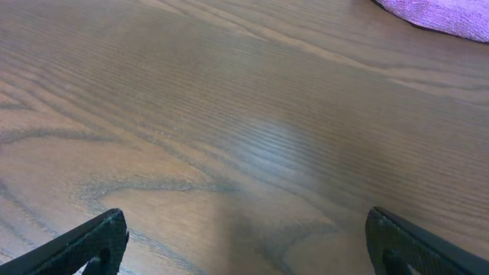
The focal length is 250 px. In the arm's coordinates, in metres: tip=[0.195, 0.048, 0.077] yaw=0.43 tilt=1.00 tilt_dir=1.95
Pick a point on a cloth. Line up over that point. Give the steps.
Cloth: at (457, 17)
Where the gripper would land: (232, 256)
Offset right in the image: about 0.271 m
Offset up in the image: about 0.270 m
Image right, in the arm's axes = (cos(yaw), sin(yaw)) = (cos(0.43), sin(0.43)) = (0.909, 0.417)
Image up, in the arm's axes = (-sin(yaw), cos(yaw)) = (-0.417, 0.909)
Move = offset right * image right + offset up * image up = 0.271 * (0.909, 0.417) + 0.270 * (-0.417, 0.909) = (0.134, 0.358) m
Goal = tip + move = (0.195, 0.048) + (0.134, 0.358) = (0.329, 0.406) m
Distance to move = sqrt(0.134^2 + 0.358^2) = 0.382 m
Lined up before moving (within 0.02 m)? 0.382 >= 0.02, so no
